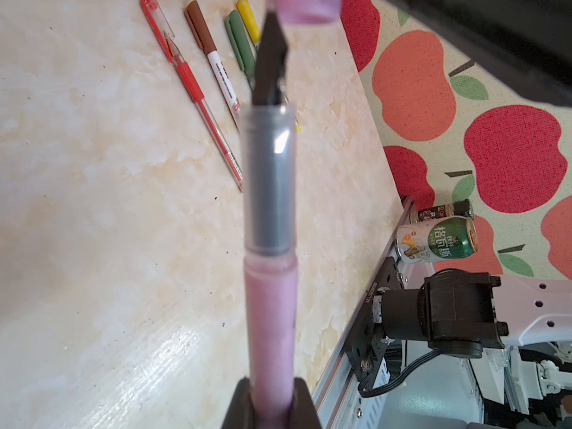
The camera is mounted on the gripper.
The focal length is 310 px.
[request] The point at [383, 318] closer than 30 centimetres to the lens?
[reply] No.
